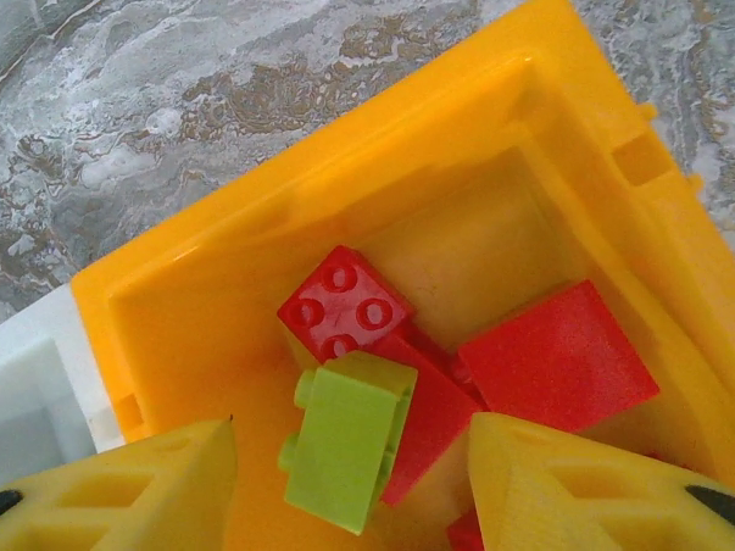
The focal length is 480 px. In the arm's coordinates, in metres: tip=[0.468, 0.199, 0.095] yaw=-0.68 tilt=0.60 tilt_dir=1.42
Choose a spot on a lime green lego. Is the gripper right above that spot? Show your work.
Lime green lego: pixel (345, 454)
Where the gripper would land: (365, 426)
Error right in the picture: about -0.005 m
Error up in the picture: about -0.007 m
Picture right, in the arm's axes = (cos(yaw), sin(yaw)) = (cos(-0.68), sin(-0.68)) = (0.778, -0.629)
Picture up, in the arm's axes = (-sin(yaw), cos(yaw)) = (0.629, 0.778)
Move = error right * picture right + error up * picture up = -0.005 * (0.778, -0.629) + (-0.007) * (0.629, 0.778) = (-0.008, -0.002) m
Goal = tip + move = (0.468, 0.199) + (-0.008, -0.002) = (0.460, 0.197) m
Length of the move = sqrt((-0.008)^2 + (-0.002)^2) = 0.008 m
Lined up (within 0.02 m)? 0.008 < 0.02, so yes
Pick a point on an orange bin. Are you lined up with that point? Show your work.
Orange bin: pixel (321, 185)
Where the gripper would land: (365, 426)
Error right in the picture: about -0.006 m
Error up in the picture: about 0.050 m
Picture right, in the arm's axes = (cos(yaw), sin(yaw)) = (cos(-0.68), sin(-0.68)) = (0.778, -0.629)
Picture up, in the arm's axes = (-sin(yaw), cos(yaw)) = (0.629, 0.778)
Move = error right * picture right + error up * picture up = -0.006 * (0.778, -0.629) + 0.050 * (0.629, 0.778) = (0.027, 0.043) m
Goal = tip + move = (0.468, 0.199) + (0.027, 0.043) = (0.495, 0.242) m
Length of the move = sqrt(0.027^2 + 0.043^2) = 0.051 m
Lined up (within 0.02 m)? 0.051 >= 0.02, so no
